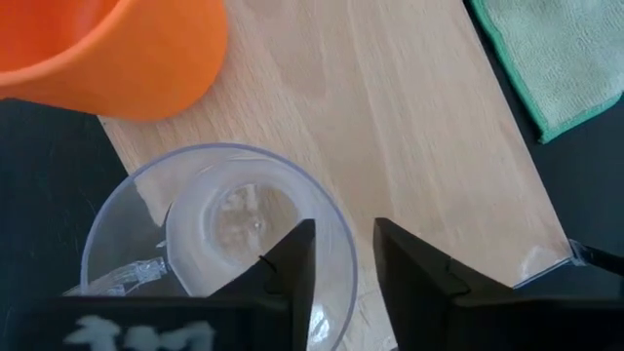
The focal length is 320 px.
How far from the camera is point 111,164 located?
0.667ft

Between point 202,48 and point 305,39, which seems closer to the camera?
point 202,48

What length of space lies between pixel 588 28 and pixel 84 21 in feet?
0.96

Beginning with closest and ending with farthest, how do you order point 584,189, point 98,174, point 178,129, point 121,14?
point 121,14 → point 178,129 → point 98,174 → point 584,189

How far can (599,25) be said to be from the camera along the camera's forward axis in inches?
7.85

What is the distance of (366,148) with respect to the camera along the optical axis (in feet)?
0.56

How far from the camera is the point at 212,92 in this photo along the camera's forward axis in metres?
0.16

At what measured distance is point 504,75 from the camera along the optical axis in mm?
212

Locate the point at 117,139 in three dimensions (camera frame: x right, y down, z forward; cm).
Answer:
(-10.0, -1.9, 16.1)

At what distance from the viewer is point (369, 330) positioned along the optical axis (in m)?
0.18

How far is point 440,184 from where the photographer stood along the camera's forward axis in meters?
0.17

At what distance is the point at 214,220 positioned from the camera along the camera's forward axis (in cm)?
15.7

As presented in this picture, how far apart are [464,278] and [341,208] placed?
10.8 cm

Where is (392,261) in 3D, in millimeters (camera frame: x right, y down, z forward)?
(22, 23, 85)

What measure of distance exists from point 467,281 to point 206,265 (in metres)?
0.13

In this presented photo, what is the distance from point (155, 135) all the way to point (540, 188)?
0.21m

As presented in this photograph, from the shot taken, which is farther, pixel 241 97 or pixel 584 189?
pixel 584 189

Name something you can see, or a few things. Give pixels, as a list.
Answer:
- small clear glass cup (219, 229)
